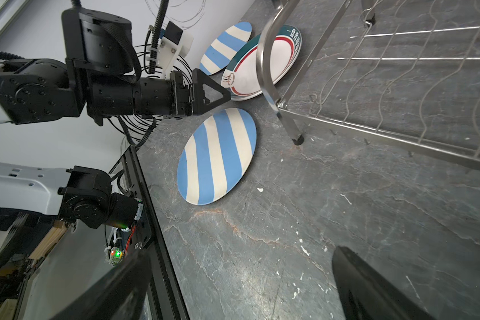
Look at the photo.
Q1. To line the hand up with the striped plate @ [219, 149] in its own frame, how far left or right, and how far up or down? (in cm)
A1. left: 3.9 cm, down: 8.8 cm

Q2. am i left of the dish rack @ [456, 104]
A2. yes

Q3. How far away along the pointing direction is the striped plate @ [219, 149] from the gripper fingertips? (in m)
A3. approx. 0.281 m

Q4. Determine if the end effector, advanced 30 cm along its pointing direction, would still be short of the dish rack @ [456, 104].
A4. no

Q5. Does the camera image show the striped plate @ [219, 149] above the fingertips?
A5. yes

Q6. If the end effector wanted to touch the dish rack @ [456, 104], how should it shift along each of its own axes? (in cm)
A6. right: 23.4 cm, up: 3.5 cm, forward: 13.8 cm

